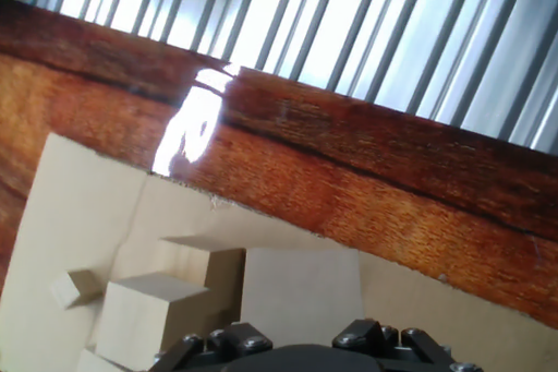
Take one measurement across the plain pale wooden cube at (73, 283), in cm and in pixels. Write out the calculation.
Actual size: about 3.7 cm
Edges: (67, 272), (83, 303)
Apparent size = sqrt((83 - 67)^2 + (303 - 272)^2) = 35 px
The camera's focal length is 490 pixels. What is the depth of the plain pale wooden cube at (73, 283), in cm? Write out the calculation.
Distance = focal length * actual size / apparent size = 490 * 3.7 / 35 = 51.8 cm
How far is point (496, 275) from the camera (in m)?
0.411
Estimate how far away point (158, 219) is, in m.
0.519
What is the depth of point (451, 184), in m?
0.426
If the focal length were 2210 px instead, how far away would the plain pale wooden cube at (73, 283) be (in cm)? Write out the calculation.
Distance = focal length * actual size / apparent size = 2210 * 3.7 / 35 = 233.6 cm
